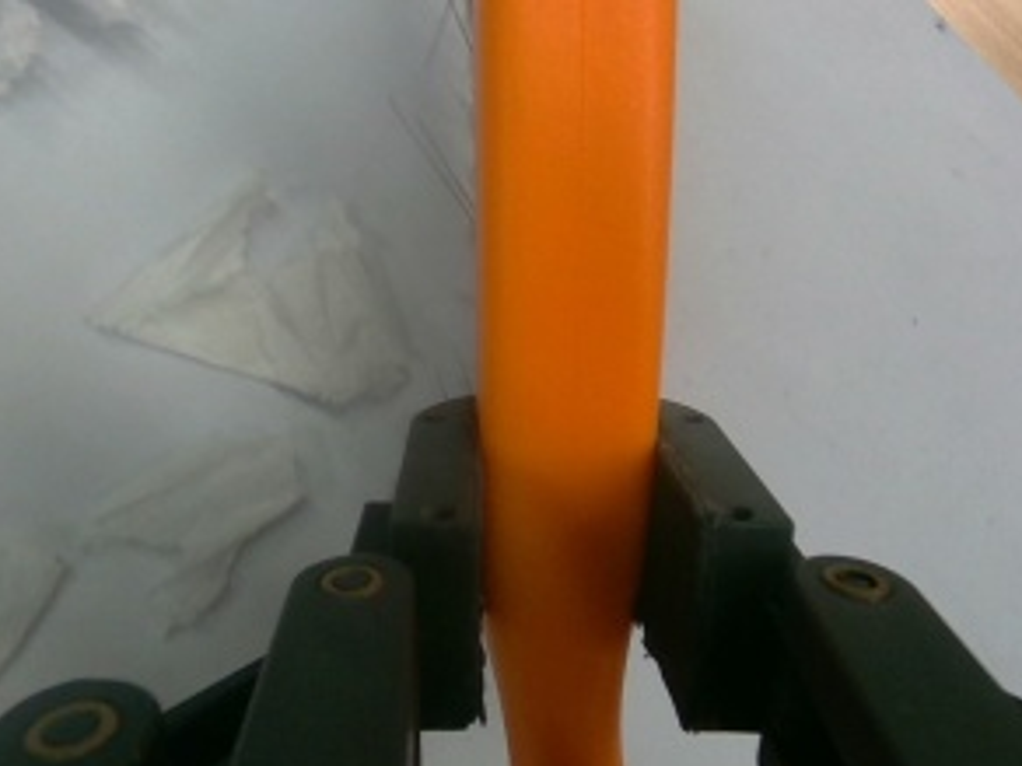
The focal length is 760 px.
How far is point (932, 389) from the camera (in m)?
0.193
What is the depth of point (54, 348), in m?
0.148
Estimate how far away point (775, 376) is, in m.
0.183
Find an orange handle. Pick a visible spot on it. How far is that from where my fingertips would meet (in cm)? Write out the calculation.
Where the fingertips would meet: at (548, 463), depth ≈ 11.2 cm
Orange handle: at (575, 54), depth ≈ 7.8 cm
Forward = object depth − fingertip depth = 7.8 − 11.2 = -3.4 cm
Right of the fingertips ≈ 0.0 cm
Down from the fingertips ≈ -4.4 cm
Distance = √(forward² + right² + down²) = √((-3.4)² + 0.0² + (-4.4)²) = 5.6 cm
